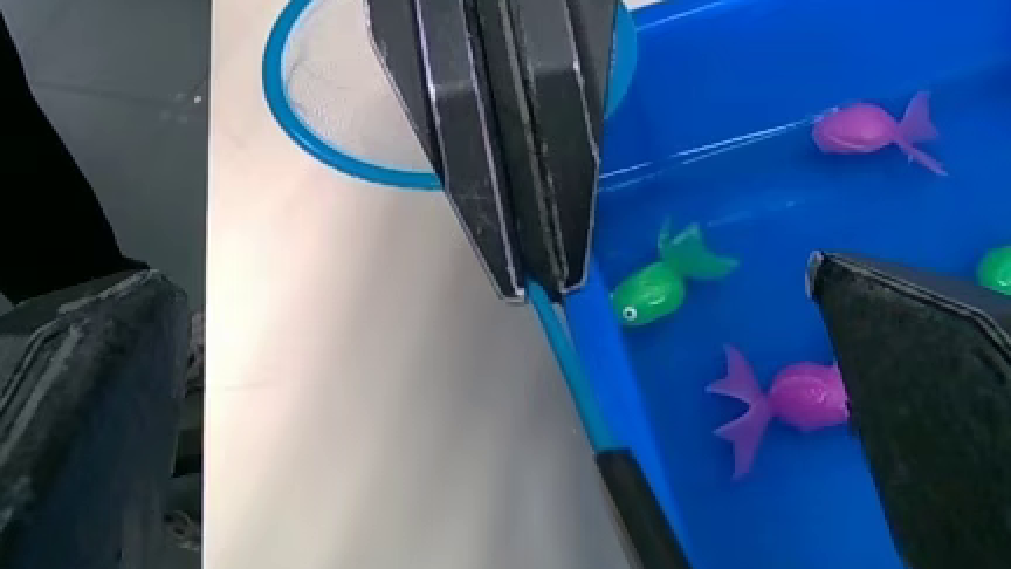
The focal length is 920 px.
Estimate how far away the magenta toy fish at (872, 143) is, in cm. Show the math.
True size ≈ 3.2 cm
Edge pixels: (827, 152), (933, 133)
Size in the image = √((933 - 827)² + (152 - 133)²) = 108 px
Distance from the camera = focal length × true size / size in the image = 920 × 3.2 / 108 = 27.3 cm
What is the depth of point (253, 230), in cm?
36.5
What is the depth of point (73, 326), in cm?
7.6
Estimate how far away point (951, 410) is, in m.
0.07
